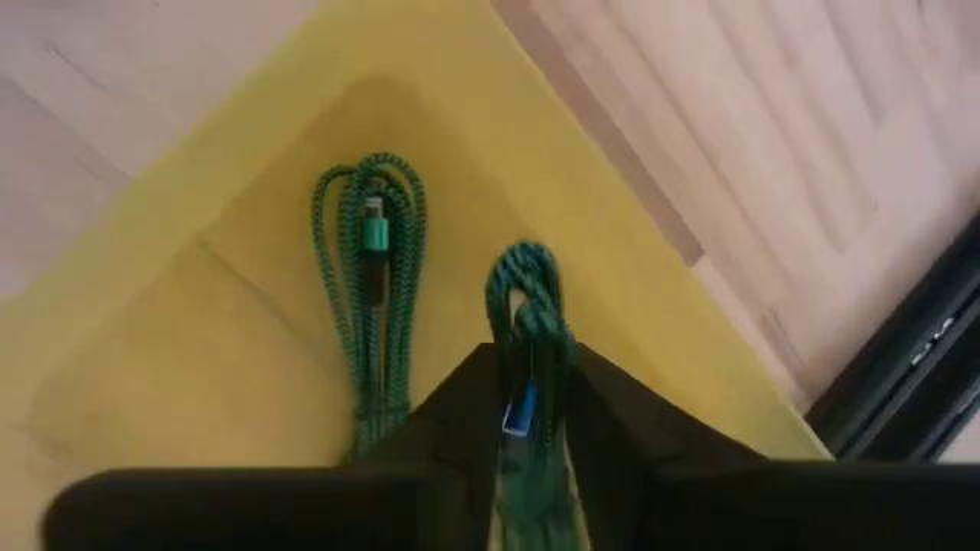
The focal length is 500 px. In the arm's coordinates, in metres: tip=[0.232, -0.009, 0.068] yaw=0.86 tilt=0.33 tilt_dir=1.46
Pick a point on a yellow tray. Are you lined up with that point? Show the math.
Yellow tray: pixel (175, 368)
Where the gripper would land: (533, 363)
Offset right in the picture ≈ -0.095 m
Offset up in the picture ≈ -0.020 m
Picture right, in the arm's axes = (cos(yaw), sin(yaw)) = (cos(0.86), sin(0.86)) = (0.652, 0.758)
Picture up, in the arm's axes = (-sin(yaw), cos(yaw)) = (-0.758, 0.652)
Move = offset right × picture right + offset up × picture up = -0.095 × (0.652, 0.758) + (-0.020) × (-0.758, 0.652) = (-0.047, -0.085) m
Target = tip + move = (0.232, -0.009) + (-0.047, -0.085) = (0.185, -0.094) m
Distance to move = √((-0.047)² + (-0.085)²) = 0.097 m
Lined up (within 0.02 m)? 0.097 ≥ 0.02, so no
